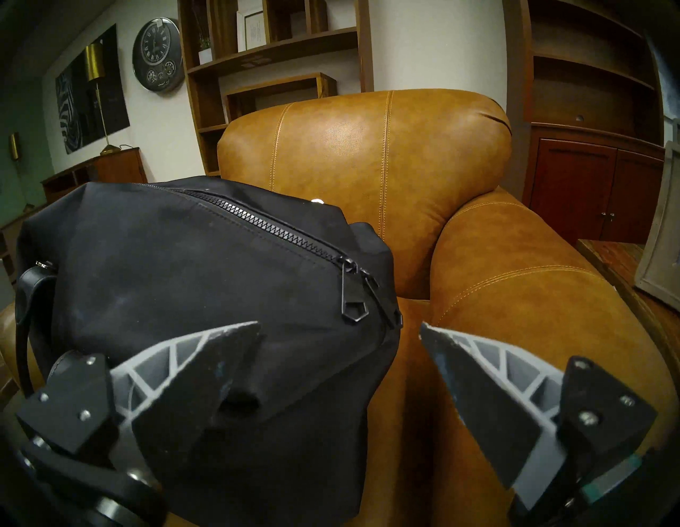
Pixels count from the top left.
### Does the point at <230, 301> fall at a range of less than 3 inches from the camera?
No.

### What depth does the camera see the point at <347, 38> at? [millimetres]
About 1188 millimetres.

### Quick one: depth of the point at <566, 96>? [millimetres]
Around 1115 millimetres.

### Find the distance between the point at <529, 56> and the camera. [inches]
I'd say 35.4 inches.

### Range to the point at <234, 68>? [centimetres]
It's roughly 149.1 centimetres from the lens.

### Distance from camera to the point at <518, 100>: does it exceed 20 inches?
Yes.

